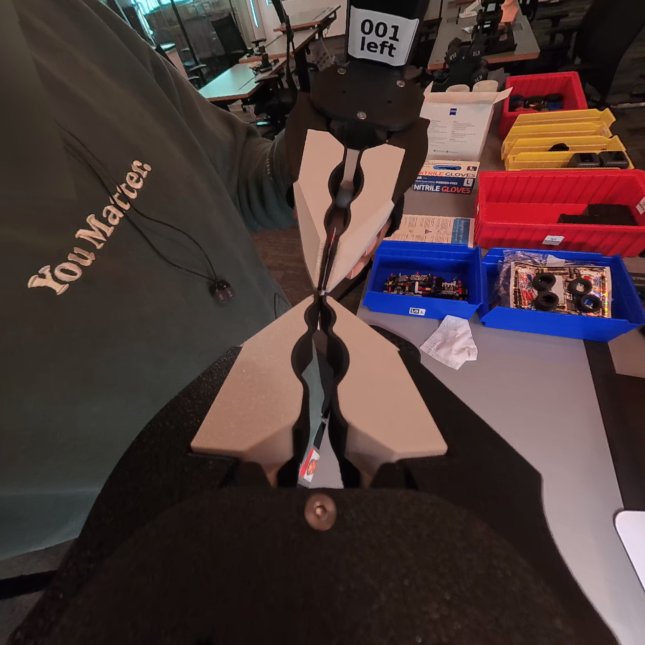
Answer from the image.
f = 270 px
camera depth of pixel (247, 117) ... 3675 mm
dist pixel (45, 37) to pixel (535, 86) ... 1854 mm
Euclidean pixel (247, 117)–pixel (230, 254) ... 4425 mm
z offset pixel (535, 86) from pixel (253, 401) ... 1196 mm
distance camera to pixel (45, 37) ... 184 mm
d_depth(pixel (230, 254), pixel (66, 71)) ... 109 mm
